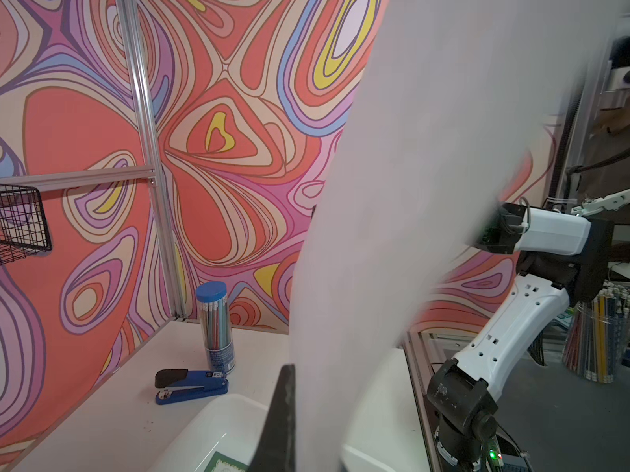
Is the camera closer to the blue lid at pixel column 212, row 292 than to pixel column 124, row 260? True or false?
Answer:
True.
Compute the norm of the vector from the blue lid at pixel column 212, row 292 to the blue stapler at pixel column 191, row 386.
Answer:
~19.5 centimeters
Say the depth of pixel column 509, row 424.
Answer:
It's about 52.3 centimeters away.
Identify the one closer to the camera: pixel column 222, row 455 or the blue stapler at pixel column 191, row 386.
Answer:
I'd say pixel column 222, row 455.
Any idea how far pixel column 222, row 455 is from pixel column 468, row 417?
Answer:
39.9 centimeters or so.
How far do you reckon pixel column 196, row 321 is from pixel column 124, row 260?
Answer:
It comes to 28.2 centimeters.
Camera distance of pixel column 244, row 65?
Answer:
Somewhere near 64.5 centimeters.
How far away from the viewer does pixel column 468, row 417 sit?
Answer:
Somewhere near 39.9 centimeters.
